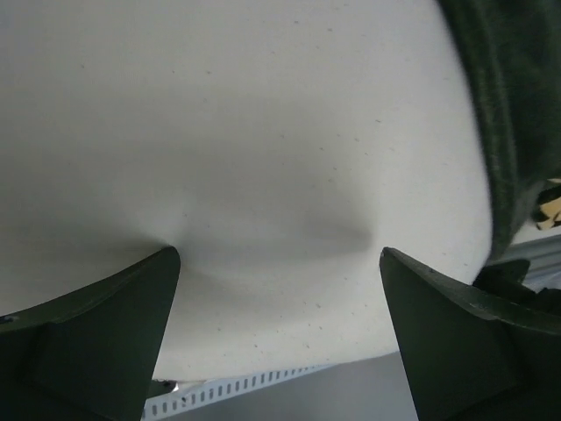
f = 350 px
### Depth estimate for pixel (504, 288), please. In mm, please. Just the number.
553

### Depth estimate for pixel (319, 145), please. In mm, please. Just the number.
155

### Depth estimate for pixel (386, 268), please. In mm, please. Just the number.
143

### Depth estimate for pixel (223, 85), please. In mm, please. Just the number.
131

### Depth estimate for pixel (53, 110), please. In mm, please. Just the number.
115

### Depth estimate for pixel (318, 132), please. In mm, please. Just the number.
152

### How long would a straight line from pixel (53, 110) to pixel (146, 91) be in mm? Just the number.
31

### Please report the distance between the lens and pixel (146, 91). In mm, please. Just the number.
122

